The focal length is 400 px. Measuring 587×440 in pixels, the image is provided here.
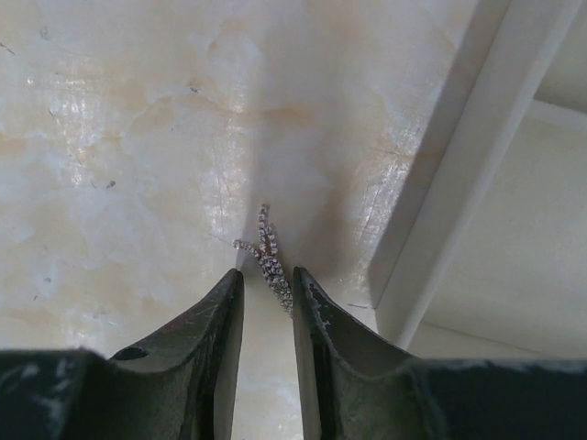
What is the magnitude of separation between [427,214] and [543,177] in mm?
37

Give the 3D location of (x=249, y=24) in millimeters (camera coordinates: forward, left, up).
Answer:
(117, 13, 58)

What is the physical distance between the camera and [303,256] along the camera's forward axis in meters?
0.15

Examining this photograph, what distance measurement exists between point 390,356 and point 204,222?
0.293ft

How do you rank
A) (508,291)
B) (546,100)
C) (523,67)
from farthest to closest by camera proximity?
(508,291) → (546,100) → (523,67)

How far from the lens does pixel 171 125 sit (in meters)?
0.13

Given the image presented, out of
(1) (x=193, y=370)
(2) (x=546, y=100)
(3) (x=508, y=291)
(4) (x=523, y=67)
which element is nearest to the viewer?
(1) (x=193, y=370)

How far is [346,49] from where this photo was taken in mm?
118

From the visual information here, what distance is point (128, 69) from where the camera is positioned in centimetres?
12.3

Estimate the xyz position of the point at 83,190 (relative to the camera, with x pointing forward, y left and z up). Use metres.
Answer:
(0.140, 0.076, 0.011)

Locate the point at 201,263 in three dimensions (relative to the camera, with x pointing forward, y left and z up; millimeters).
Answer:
(150, 35, -17)

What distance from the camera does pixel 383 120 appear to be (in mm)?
126

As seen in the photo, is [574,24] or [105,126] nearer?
[574,24]

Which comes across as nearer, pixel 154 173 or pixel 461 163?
pixel 461 163

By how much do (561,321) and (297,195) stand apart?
10.7 cm

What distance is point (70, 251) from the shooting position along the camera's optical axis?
0.15 meters

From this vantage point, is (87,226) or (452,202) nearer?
(452,202)

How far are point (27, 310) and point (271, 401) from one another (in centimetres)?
11.3

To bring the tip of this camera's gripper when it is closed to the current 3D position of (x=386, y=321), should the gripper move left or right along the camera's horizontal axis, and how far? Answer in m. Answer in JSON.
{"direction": "right", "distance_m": 0.042}

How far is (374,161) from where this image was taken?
0.430ft

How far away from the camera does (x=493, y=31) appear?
0.375 ft

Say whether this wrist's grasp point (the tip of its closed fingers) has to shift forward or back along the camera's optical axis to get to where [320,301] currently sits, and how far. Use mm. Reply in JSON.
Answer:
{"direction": "back", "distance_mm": 39}

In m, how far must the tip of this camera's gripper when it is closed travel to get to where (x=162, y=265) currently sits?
0.04

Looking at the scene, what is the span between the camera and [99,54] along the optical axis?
0.400ft

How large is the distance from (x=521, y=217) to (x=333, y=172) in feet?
0.21

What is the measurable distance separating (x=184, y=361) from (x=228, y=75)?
8.9 cm

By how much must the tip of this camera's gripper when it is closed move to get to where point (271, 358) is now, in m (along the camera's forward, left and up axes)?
(0.018, 0.000, -0.037)
